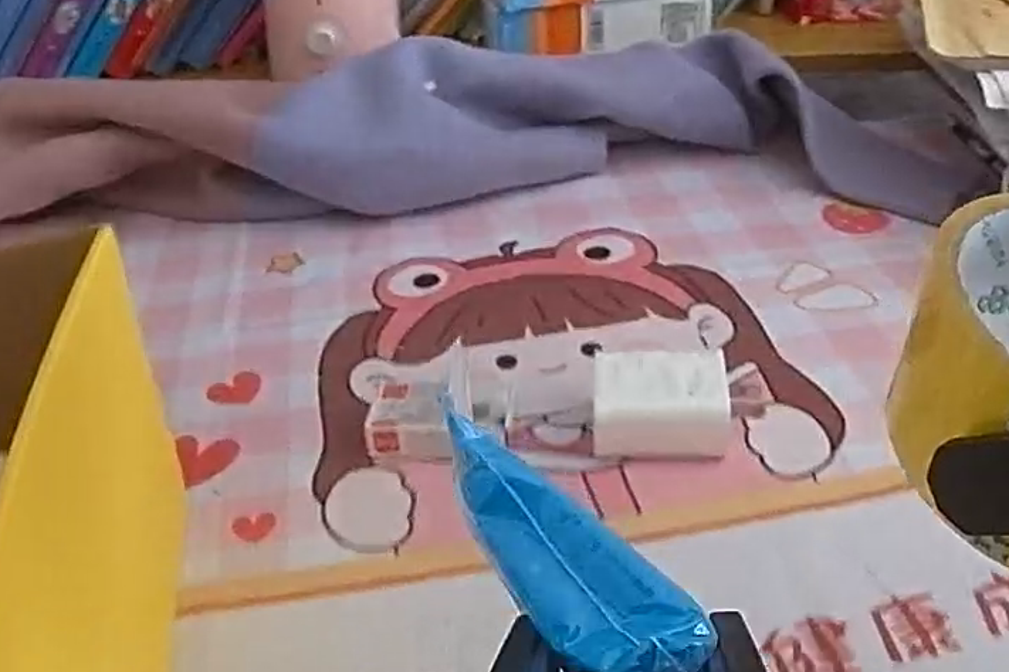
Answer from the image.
Suppose someone stood far beyond both objects, looking straight back toward the camera. Which would be farther from them, the white charger block at (x=653, y=400) or the blue packet at (x=630, y=637)?
(a) the white charger block (b) the blue packet
Answer: (b)
Stretching a string straight from the camera to each, which of the white charger block at (x=653, y=400) or the blue packet at (x=630, y=637) needs more string?
(a) the blue packet (b) the white charger block
Answer: (b)
